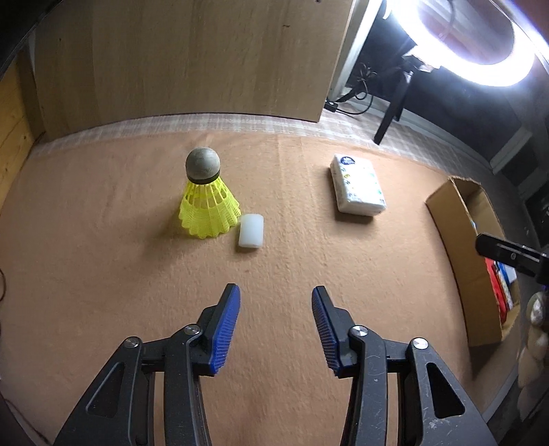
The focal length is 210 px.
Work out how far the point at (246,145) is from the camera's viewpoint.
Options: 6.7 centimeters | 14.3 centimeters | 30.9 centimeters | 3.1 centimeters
30.9 centimeters
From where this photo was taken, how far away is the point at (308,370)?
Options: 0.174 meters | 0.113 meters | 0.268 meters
0.174 meters
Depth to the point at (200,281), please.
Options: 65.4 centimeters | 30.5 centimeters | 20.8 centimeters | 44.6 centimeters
20.8 centimeters
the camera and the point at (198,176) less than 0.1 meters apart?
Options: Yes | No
No
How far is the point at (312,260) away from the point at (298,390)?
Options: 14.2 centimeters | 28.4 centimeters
14.2 centimeters
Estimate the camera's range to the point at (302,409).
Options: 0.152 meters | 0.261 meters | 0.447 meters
0.152 meters
